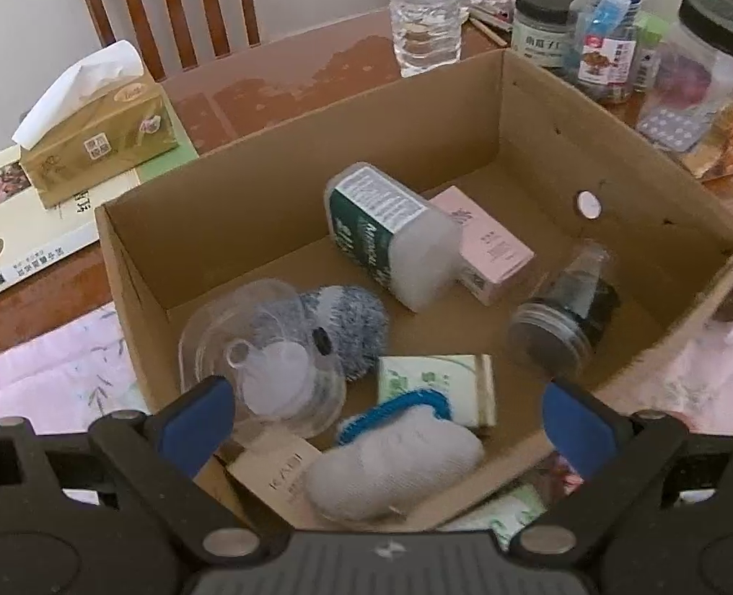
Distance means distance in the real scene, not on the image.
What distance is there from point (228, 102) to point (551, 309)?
390 millimetres

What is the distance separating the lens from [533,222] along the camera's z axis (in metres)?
0.38

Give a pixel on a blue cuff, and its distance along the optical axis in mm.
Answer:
[399, 410], 259 mm

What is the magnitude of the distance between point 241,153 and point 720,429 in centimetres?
33.7

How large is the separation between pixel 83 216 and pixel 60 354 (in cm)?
12.2

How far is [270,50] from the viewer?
565 mm

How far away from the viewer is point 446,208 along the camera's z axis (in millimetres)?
354

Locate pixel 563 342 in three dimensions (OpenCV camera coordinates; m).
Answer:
(0.103, 0.025, 0.269)

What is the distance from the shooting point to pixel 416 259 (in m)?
0.30

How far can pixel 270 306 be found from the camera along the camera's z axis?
0.26 metres

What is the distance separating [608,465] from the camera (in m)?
0.08

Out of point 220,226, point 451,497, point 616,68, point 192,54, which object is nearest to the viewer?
point 451,497

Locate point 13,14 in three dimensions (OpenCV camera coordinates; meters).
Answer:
(-0.779, -0.590, 0.858)

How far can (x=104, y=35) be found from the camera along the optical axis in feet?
3.13

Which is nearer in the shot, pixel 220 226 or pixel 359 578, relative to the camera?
pixel 359 578

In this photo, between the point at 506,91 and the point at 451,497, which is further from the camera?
the point at 506,91

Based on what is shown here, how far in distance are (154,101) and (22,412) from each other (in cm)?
25.8

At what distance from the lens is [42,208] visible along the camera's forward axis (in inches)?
15.80
